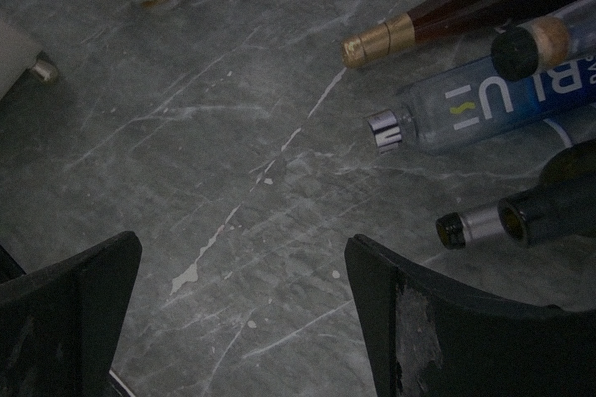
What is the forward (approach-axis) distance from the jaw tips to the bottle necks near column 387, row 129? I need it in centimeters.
The bottle necks near column 387, row 129 is 14.6 centimeters ahead.
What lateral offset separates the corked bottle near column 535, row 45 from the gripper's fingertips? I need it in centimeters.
Just about 15.5 centimeters right.
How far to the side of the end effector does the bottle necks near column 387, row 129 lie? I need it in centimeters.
Estimate: 11.1 centimeters right.
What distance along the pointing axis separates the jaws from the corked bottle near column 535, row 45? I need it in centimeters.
Roughly 10.2 centimeters.
